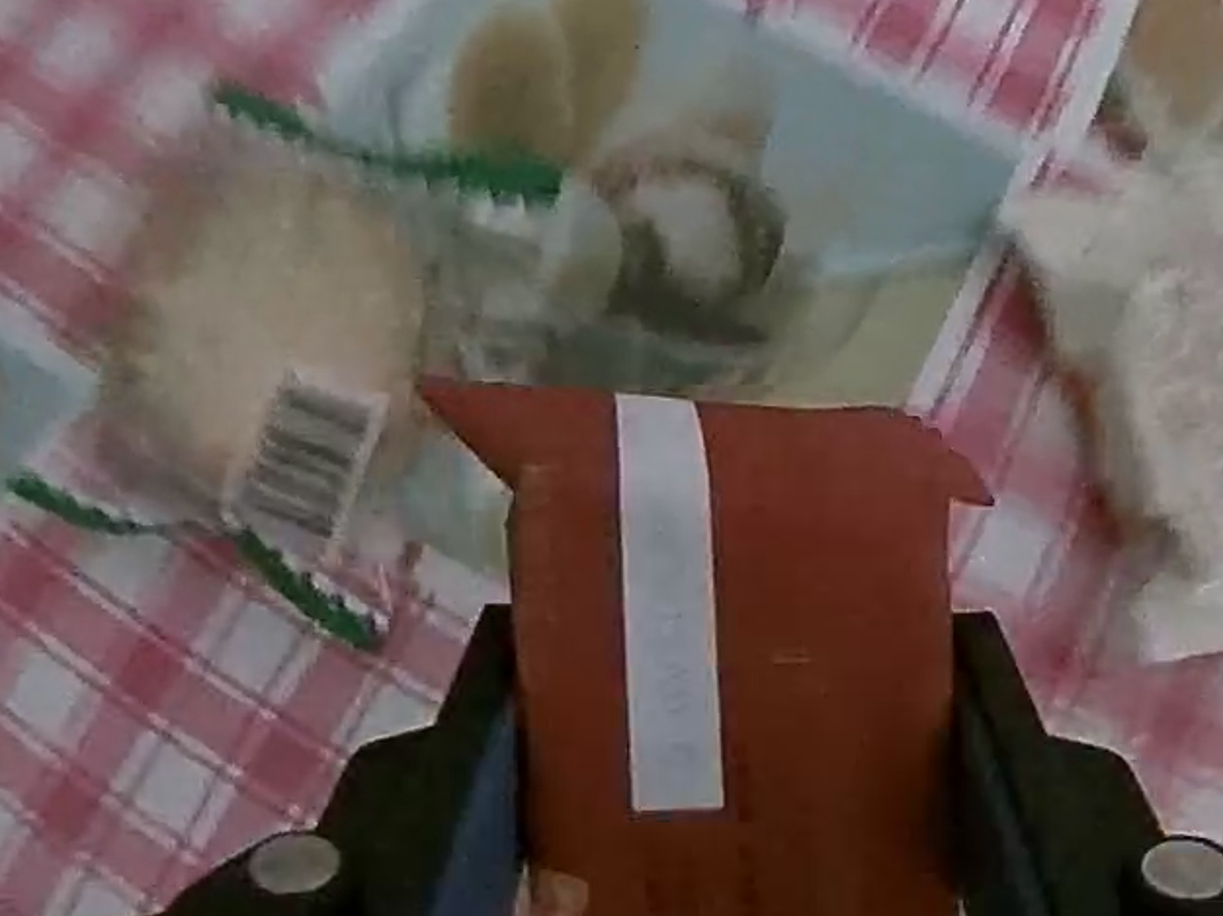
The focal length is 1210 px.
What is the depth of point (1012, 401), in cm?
20.4
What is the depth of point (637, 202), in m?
0.21
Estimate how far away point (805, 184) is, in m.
0.21
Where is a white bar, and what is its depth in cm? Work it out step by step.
Position in the image: (665, 495)
Endpoints: (658, 399), (677, 811)
Size in pixels = √((677 - 658)² + (811 - 399)²) = 412 px
Physical size ≈ 3.7 cm
Distance = focal length × physical size / size in pixels = 1210 × 3.7 / 412 = 10.9 cm
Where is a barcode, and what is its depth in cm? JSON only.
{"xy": [317, 442], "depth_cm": 16.6}
